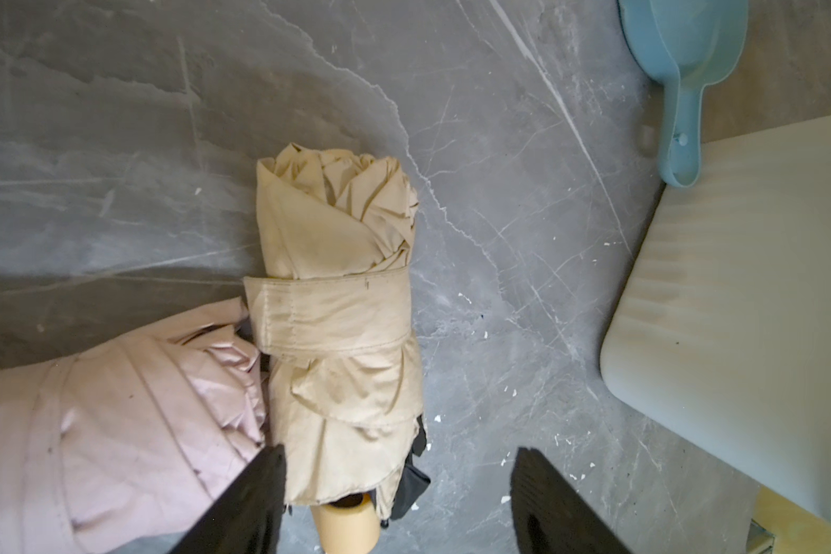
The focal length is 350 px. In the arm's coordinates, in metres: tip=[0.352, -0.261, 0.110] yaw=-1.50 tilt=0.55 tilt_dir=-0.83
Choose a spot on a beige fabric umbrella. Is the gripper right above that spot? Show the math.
Beige fabric umbrella: at (58, 458)
Spot straight below the gripper: (341, 392)
Offset right in the image ≈ -0.087 m
Offset up in the image ≈ -0.005 m
Image right, in the arm's axes = (cos(yaw), sin(yaw)) = (cos(-1.50), sin(-1.50)) = (0.071, -0.997)
Image up, in the arm's axes = (-sin(yaw), cos(yaw)) = (0.997, 0.071)
Move = offset right * image right + offset up * image up = -0.087 * (0.071, -0.997) + (-0.005) * (0.997, 0.071) = (-0.011, 0.086) m
Target = tip + move = (0.352, -0.261) + (-0.011, 0.086) = (0.341, -0.175) m
Length of the move = sqrt((-0.011)^2 + 0.086^2) = 0.087 m
Lined up (within 0.02 m)? 0.087 >= 0.02, so no
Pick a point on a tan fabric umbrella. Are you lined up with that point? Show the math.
Tan fabric umbrella: at (336, 201)
Spot straight below the gripper: (341, 392)
Offset right in the image ≈ 0.001 m
Offset up in the image ≈ 0.068 m
Image right, in the arm's axes = (cos(yaw), sin(yaw)) = (cos(-1.50), sin(-1.50)) = (0.071, -0.997)
Image up, in the arm's axes = (-sin(yaw), cos(yaw)) = (0.997, 0.071)
Move = offset right * image right + offset up * image up = 0.001 * (0.071, -0.997) + 0.068 * (0.997, 0.071) = (0.068, 0.004) m
Target = tip + move = (0.352, -0.261) + (0.068, 0.004) = (0.420, -0.257) m
Length of the move = sqrt(0.068^2 + 0.004^2) = 0.068 m
Lined up (within 0.02 m)? 0.068 >= 0.02, so no
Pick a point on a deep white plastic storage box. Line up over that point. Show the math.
Deep white plastic storage box: at (748, 346)
Spot straight below the gripper: (341, 392)
Offset right in the image ≈ 0.230 m
Offset up in the image ≈ -0.008 m, after correcting for the viewing angle (in raw pixels, the point is above the landing spot)
Image right, in the arm's axes = (cos(yaw), sin(yaw)) = (cos(-1.50), sin(-1.50)) = (0.071, -0.997)
Image up, in the arm's axes = (-sin(yaw), cos(yaw)) = (0.997, 0.071)
Move = offset right * image right + offset up * image up = 0.230 * (0.071, -0.997) + (-0.008) * (0.997, 0.071) = (0.008, -0.230) m
Target = tip + move = (0.352, -0.261) + (0.008, -0.230) = (0.360, -0.491) m
Length of the move = sqrt(0.008^2 + (-0.230)^2) = 0.230 m
Lined up before the move (within 0.02 m)? 0.230 >= 0.02, so no
